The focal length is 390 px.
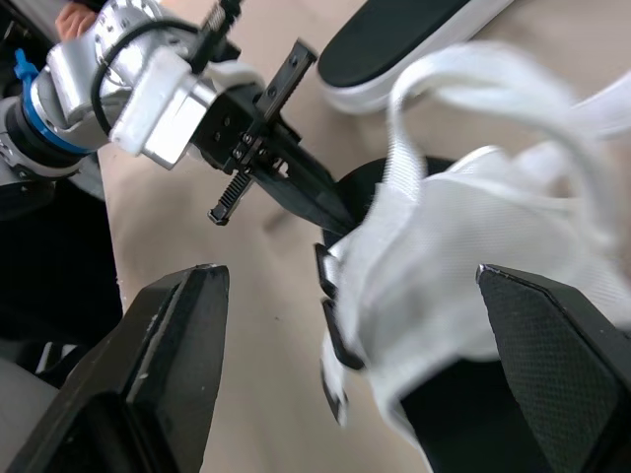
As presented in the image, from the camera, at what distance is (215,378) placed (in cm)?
8.5

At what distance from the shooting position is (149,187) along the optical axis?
35.4 cm

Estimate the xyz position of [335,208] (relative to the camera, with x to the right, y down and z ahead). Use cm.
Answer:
(1.0, -1.6, 20.4)

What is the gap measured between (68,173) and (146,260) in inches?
3.57

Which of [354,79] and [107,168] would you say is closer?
[354,79]

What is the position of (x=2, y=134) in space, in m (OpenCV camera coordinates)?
(-0.217, -0.072, 0.263)

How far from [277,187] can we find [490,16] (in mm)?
170

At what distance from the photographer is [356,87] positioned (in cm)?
24.7

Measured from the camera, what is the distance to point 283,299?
0.785ft

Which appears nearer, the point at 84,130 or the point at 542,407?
the point at 542,407

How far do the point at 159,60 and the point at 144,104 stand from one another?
19 millimetres

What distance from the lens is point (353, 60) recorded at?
252 mm

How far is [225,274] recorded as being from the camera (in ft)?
0.333

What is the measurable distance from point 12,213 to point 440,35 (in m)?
0.341

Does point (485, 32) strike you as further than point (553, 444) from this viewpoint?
Yes

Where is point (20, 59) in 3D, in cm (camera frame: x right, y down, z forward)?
(-20.1, -12.2, 25.8)

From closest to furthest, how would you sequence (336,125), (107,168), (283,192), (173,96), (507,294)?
1. (507,294)
2. (173,96)
3. (283,192)
4. (336,125)
5. (107,168)

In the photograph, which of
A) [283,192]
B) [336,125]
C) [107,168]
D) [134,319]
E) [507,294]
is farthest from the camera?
[107,168]

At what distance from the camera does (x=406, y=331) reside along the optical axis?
0.500 ft

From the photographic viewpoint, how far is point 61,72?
23.3 cm

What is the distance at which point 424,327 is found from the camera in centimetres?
15.0

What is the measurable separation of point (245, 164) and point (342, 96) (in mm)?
87

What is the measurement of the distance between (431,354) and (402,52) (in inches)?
7.13
